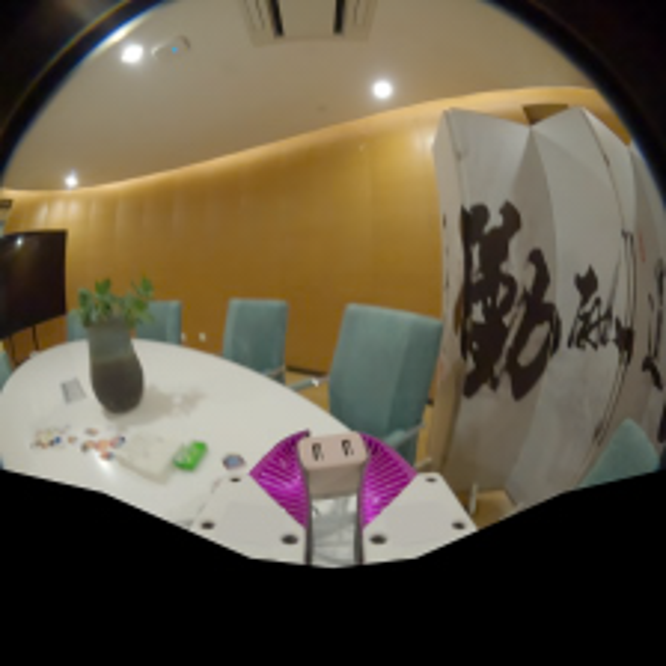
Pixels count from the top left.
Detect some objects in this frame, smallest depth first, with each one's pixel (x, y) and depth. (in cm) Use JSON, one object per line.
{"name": "green packet", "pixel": [188, 456], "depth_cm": 41.7}
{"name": "teal chair", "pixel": [385, 361], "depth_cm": 95.3}
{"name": "teal chair", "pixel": [257, 331], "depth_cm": 147.7}
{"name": "teal chair", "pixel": [165, 325], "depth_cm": 163.5}

